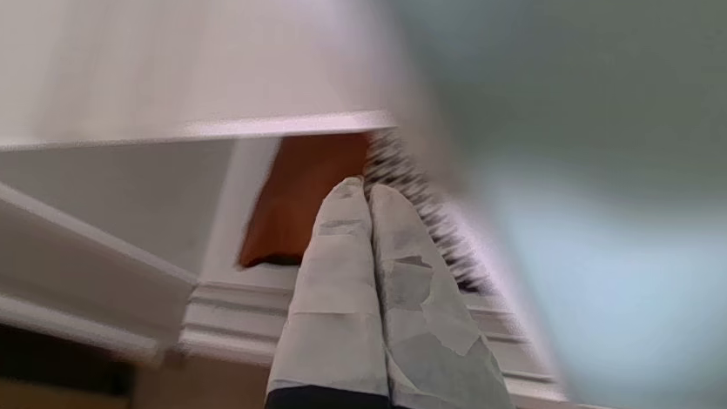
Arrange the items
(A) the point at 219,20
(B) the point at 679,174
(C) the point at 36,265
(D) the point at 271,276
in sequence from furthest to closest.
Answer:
(D) the point at 271,276, (C) the point at 36,265, (A) the point at 219,20, (B) the point at 679,174

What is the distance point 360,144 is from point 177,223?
329mm

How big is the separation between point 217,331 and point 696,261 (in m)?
0.753

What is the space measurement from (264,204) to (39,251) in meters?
0.293

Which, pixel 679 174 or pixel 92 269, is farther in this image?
pixel 92 269

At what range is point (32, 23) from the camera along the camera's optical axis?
49.2 cm

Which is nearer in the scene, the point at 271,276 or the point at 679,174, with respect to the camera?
the point at 679,174

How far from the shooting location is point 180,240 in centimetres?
85.5

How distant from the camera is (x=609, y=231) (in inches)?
9.17

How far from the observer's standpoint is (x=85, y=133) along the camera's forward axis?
392 millimetres

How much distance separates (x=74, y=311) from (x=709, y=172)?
2.365ft

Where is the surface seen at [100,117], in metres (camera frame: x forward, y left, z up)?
(0.394, 0.192, 0.063)

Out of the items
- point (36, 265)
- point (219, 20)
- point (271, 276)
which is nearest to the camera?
point (219, 20)

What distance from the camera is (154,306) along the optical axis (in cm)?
83.4

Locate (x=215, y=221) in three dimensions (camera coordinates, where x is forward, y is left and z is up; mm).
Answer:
(928, 251, -29)

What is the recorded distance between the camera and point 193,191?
88.0 cm

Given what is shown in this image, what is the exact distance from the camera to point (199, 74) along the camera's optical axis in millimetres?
369

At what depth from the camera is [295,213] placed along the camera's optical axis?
740mm

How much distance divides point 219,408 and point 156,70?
0.665 metres

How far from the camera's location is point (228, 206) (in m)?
0.931

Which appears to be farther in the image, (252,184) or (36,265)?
(252,184)

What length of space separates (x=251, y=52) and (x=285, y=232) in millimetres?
417

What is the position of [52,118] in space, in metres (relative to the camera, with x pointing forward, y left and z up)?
(0.419, 0.243, 0.067)
